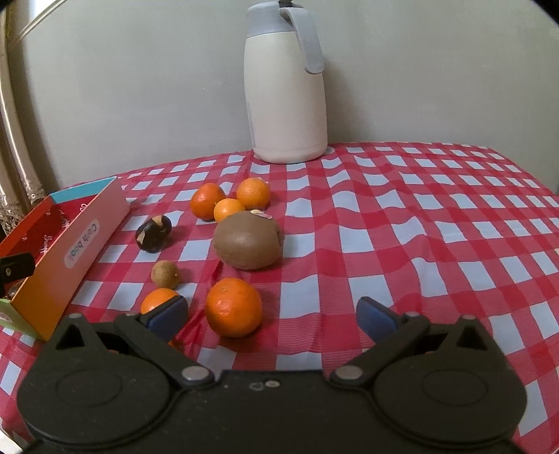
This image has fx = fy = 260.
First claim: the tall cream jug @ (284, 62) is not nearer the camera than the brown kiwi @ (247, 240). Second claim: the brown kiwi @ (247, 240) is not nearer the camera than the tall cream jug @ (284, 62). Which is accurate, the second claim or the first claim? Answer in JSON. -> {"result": "the first claim"}
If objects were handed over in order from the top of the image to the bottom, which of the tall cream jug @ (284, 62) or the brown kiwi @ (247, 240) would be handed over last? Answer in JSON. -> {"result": "the brown kiwi"}
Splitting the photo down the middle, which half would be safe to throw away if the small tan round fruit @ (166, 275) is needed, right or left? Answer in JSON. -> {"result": "right"}
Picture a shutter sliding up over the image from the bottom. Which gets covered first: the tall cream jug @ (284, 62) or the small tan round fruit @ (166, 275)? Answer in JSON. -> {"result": "the small tan round fruit"}
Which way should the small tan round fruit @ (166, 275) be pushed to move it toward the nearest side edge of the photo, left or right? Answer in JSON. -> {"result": "left"}
